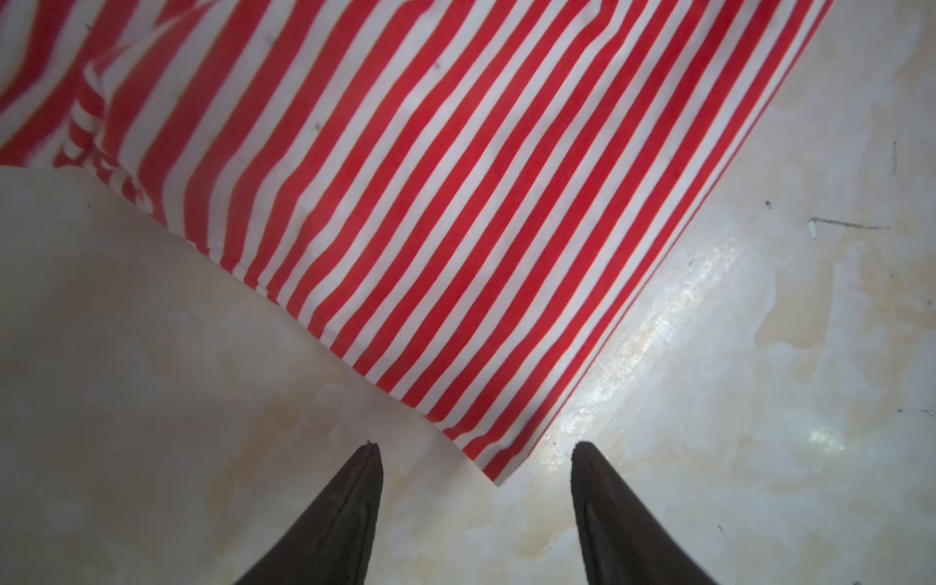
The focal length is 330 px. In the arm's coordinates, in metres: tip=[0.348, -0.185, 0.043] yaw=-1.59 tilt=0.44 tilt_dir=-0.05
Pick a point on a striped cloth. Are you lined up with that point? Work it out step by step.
Striped cloth: pixel (446, 171)
Going straight down, the gripper lands at: (467, 426)
Gap right in the image ≈ -0.007 m
Gap up in the image ≈ 0.084 m
Image right, in the arm's axes = (cos(yaw), sin(yaw)) = (cos(-1.59), sin(-1.59)) = (-0.019, -1.000)
Image up, in the arm's axes = (-sin(yaw), cos(yaw)) = (1.000, -0.019)
Move = gap right × image right + gap up × image up = -0.007 × (-0.019, -1.000) + 0.084 × (1.000, -0.019) = (0.084, 0.005) m
Target = tip + move = (0.348, -0.185) + (0.084, 0.005) = (0.432, -0.180) m
Distance to move = √(0.084² + 0.005²) = 0.084 m
Lined up (within 0.02 m)? 0.084 ≥ 0.02, so no
